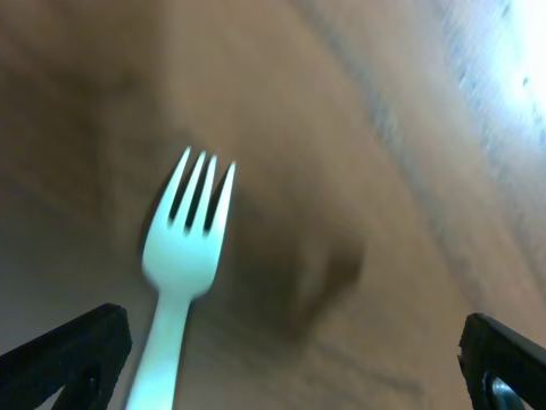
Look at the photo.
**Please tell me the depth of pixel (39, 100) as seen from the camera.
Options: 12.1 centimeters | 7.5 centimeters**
12.1 centimeters

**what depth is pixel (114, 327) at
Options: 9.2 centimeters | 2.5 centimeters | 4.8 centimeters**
9.2 centimeters

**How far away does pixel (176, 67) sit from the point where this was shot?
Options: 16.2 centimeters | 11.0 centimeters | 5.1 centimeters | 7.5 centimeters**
11.0 centimeters

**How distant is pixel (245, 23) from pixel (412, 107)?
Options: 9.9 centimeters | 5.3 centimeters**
5.3 centimeters

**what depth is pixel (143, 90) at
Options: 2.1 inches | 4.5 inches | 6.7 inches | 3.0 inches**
4.5 inches

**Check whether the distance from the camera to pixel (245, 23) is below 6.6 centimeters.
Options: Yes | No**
No

